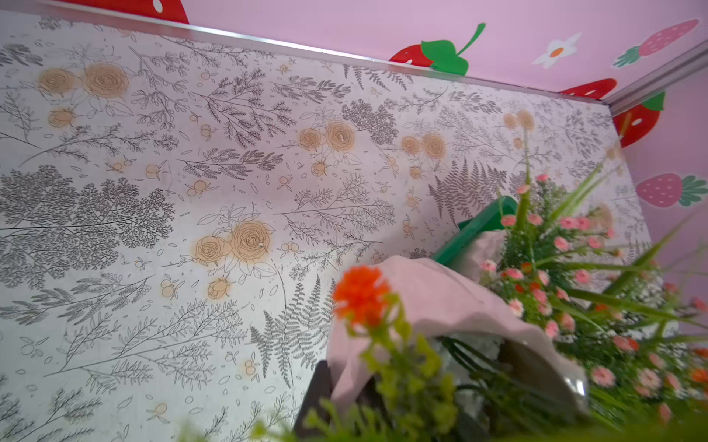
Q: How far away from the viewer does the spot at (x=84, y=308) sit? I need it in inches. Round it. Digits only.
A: 9
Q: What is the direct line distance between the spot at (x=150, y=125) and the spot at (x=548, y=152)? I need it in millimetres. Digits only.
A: 590
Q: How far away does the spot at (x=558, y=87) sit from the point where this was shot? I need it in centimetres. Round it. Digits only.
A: 49
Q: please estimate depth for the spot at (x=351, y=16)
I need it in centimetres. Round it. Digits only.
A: 30
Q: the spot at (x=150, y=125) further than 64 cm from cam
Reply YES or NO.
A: NO.
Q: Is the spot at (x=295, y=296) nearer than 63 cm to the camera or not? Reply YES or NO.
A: YES.
